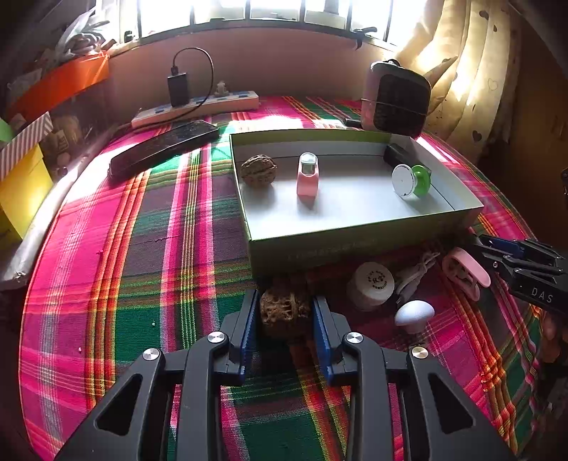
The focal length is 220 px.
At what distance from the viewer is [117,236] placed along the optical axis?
153mm

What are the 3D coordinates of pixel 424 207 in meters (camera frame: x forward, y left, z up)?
(0.197, -0.150, 0.035)

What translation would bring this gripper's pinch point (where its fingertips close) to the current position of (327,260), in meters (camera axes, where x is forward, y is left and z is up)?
(0.008, -0.029, 0.022)

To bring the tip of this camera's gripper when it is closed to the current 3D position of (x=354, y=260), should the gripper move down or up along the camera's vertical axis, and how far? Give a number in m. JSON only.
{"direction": "up", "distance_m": 0.021}

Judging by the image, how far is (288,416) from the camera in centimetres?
8.6

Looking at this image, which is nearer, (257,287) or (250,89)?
(257,287)

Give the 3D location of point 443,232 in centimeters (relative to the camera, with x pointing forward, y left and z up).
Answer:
(16.4, -14.9, 0.8)

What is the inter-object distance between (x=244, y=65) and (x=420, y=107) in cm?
41.7

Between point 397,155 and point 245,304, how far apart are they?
0.779 feet

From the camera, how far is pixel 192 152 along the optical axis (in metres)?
0.24

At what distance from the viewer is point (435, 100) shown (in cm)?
46.0

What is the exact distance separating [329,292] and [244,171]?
12.0cm

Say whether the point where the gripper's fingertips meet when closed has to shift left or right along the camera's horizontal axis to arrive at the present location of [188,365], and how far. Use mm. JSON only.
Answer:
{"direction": "left", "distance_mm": 32}

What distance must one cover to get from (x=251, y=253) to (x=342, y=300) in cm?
6.5

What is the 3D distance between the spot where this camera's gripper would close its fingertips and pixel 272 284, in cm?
1.1

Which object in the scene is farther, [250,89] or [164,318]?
[250,89]

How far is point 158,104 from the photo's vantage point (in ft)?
1.37

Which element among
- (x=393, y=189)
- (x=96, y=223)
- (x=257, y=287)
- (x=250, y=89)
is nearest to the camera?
(x=257, y=287)

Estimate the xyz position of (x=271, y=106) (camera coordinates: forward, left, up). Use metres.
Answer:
(0.384, 0.025, 0.273)

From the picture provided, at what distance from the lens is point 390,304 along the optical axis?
0.13m

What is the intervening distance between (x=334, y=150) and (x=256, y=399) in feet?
0.83

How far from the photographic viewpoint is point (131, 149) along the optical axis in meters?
0.24

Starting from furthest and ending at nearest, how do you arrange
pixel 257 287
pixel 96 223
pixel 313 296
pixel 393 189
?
1. pixel 393 189
2. pixel 96 223
3. pixel 257 287
4. pixel 313 296

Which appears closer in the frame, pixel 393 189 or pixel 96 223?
pixel 96 223

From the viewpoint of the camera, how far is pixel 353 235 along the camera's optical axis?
12.5cm

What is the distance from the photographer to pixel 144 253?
0.14m

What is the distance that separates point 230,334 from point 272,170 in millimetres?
141
